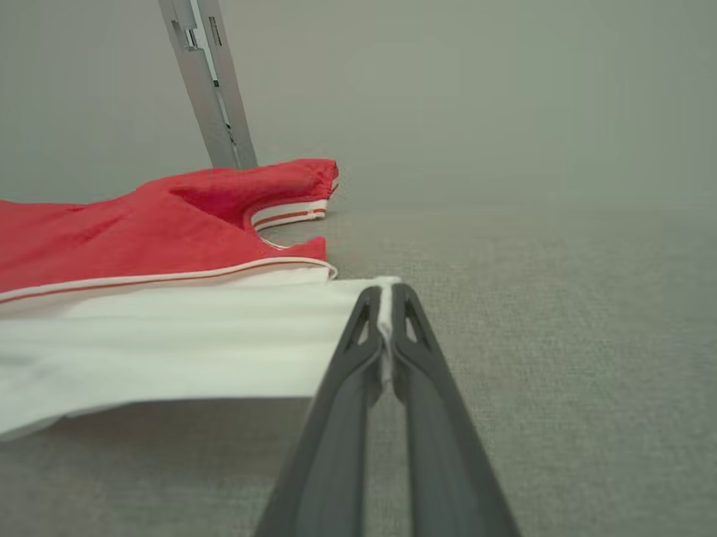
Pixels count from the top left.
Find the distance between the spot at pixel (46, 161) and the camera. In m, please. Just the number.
0.625

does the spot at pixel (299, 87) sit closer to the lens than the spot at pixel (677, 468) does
no

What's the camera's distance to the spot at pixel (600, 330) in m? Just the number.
0.202

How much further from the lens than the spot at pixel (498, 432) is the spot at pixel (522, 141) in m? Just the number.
0.409

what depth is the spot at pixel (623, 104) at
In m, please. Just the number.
0.521

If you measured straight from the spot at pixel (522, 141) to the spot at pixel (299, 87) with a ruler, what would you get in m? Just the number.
0.352

